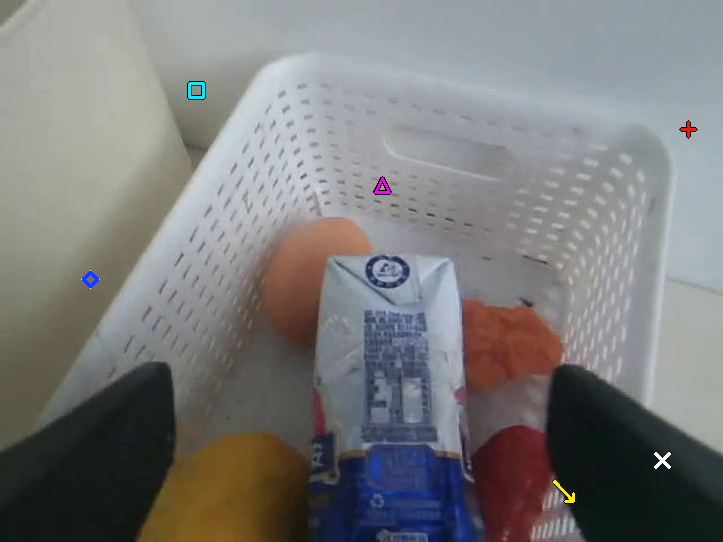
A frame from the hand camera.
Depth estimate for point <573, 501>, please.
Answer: 10.8 centimeters
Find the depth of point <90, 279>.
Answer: 20.8 centimeters
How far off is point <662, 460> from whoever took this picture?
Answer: 8.1 centimeters
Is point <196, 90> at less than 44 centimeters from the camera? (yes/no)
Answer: yes
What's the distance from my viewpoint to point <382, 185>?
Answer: 24.9 centimeters
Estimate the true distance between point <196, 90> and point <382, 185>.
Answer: 9.8 centimeters
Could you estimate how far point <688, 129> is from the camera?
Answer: 17.9 centimeters
